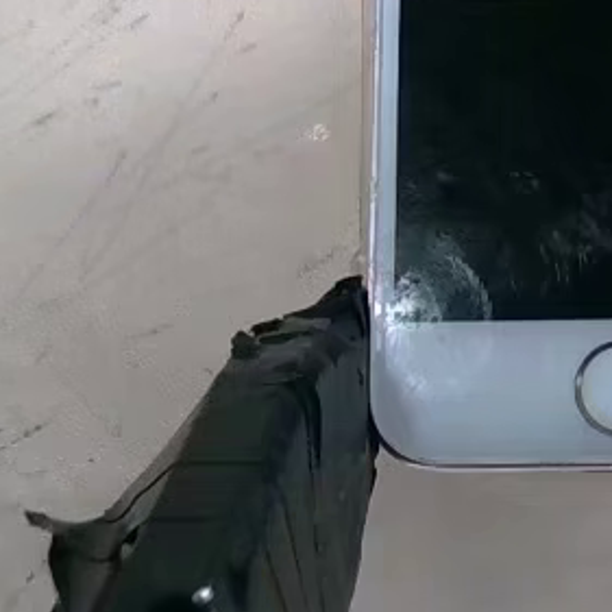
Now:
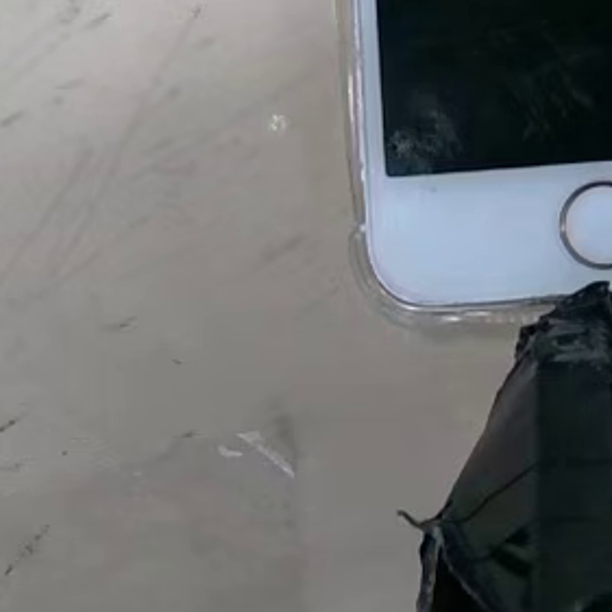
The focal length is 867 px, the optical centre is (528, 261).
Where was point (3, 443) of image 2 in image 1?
[27, 448]
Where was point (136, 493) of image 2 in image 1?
hidden
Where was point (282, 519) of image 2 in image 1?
hidden
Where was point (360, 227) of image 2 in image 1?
moved
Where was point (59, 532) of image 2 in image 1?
hidden
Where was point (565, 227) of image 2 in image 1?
moved
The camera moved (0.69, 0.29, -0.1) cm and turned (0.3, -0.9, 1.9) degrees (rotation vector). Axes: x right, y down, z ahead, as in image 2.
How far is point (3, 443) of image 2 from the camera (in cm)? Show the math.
Same point in image 1: (27, 448)
Lens distortion: too large to triangulate
Depth by eye: about 11.1 cm
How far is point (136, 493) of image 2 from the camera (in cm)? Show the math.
Same point in image 1: hidden, so can't triangulate
Depth by eye: about 10.9 cm
